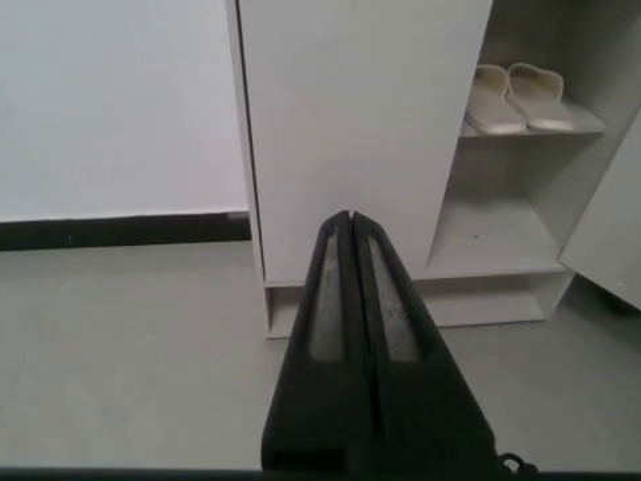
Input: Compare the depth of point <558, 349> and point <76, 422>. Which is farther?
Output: I think point <558, 349>.
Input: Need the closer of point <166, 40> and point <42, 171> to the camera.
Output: The nearer one is point <166, 40>.
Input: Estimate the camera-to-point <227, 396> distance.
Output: 71.2 cm, roughly.
